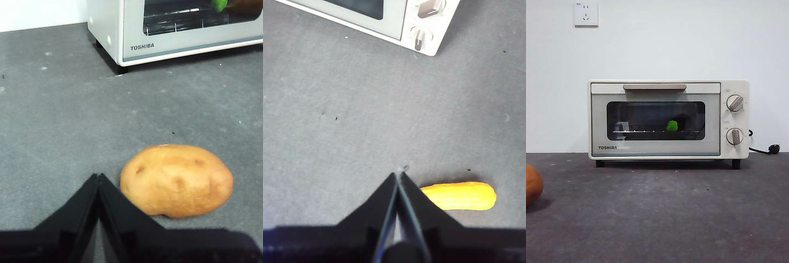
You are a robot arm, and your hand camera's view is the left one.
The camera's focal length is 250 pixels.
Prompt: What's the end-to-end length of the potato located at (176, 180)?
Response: Approx. 3.6 in

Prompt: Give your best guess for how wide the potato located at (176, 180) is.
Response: Approx. 2.5 in

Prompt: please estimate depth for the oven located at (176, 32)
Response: Approx. 16.0 in

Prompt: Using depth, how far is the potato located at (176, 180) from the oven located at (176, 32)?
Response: Approx. 11.6 in

